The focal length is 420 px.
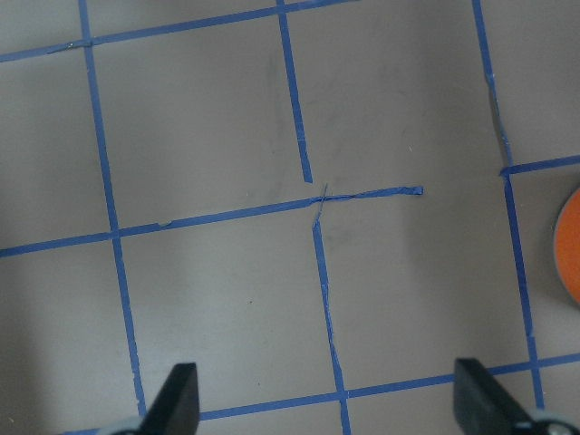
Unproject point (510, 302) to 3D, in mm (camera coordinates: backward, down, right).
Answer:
(-511, 101, 267)

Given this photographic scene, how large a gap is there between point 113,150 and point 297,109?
0.760 feet

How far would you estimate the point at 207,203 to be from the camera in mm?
515

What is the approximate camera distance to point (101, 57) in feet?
1.695

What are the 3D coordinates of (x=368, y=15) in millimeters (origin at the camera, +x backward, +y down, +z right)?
(-512, -248, 94)

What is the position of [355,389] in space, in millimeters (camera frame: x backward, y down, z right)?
(-513, 208, 79)

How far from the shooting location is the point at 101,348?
51.8 centimetres

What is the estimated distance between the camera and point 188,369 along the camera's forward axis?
14.0cm

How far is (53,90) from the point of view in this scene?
0.518 meters

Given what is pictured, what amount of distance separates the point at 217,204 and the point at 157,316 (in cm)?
15.7

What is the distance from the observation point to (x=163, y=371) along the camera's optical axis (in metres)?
0.517

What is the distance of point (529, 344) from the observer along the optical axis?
0.510 m

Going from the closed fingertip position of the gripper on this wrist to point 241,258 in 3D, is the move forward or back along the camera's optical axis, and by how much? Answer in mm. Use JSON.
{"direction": "forward", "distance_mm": 355}

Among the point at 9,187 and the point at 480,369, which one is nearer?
the point at 480,369

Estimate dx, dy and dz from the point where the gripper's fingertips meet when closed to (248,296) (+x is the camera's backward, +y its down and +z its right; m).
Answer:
(-0.355, 0.038, -0.064)

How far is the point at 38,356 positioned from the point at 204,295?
0.220 metres

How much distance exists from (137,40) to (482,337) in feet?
1.829

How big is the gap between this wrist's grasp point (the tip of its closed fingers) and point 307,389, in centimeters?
38.4

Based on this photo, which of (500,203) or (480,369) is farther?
(500,203)

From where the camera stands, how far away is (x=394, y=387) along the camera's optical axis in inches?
20.15

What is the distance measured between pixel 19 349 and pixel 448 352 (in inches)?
20.80

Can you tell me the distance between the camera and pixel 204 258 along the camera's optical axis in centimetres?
51.6

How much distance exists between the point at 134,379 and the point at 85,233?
0.190m

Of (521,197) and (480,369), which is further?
(521,197)

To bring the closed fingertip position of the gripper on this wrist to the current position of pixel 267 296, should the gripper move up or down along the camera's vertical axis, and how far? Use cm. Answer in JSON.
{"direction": "down", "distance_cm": 3.8}
